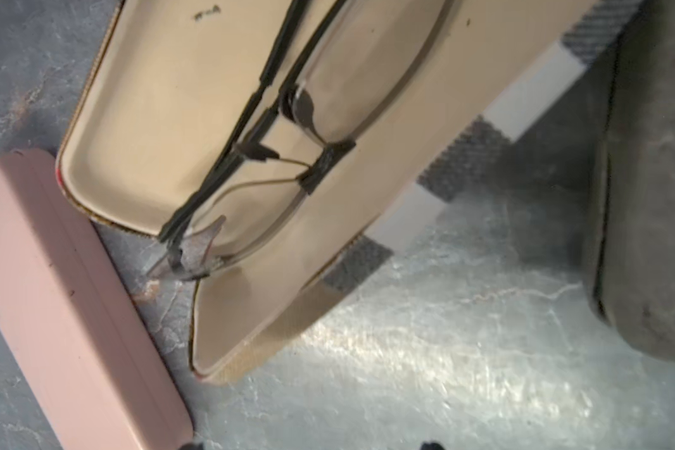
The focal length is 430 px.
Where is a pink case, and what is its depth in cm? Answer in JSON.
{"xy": [64, 320], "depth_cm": 19.1}
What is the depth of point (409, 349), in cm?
15.1
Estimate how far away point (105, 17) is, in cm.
17.8
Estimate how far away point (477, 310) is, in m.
0.138
